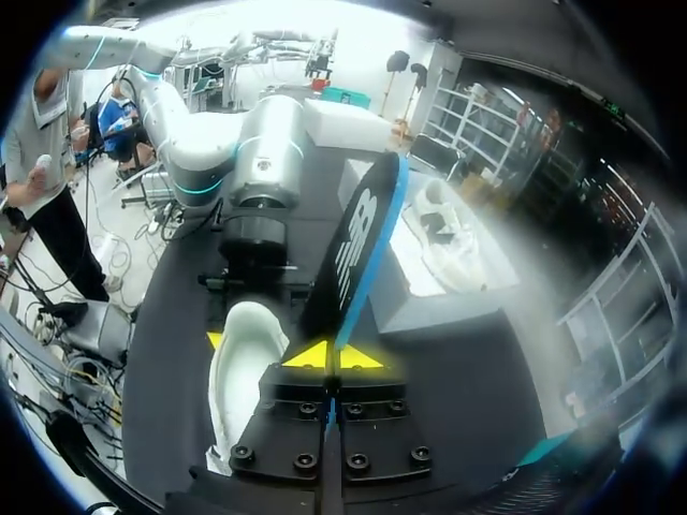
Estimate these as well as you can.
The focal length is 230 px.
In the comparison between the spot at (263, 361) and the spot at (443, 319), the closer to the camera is the spot at (263, 361).
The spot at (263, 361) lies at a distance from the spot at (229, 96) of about 3825 mm.
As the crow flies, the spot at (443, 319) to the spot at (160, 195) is 2048 mm.
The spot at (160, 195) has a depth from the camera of 1404 mm.
